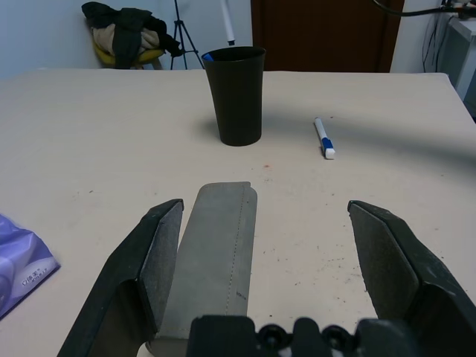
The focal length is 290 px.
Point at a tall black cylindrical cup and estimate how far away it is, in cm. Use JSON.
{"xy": [233, 68], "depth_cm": 32.9}
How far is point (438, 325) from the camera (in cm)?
7.0
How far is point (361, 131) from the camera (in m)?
0.404
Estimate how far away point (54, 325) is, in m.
0.206
